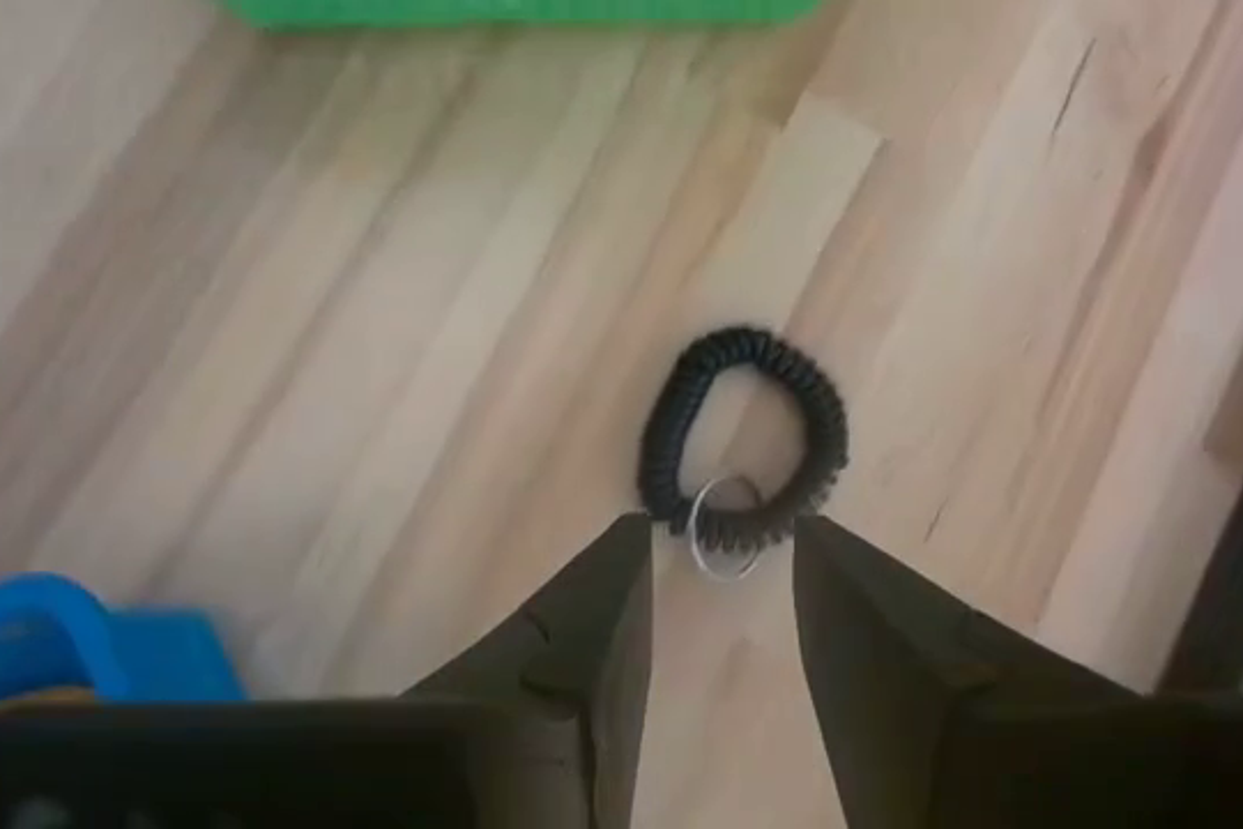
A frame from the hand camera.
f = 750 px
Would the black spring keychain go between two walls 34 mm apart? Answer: nope
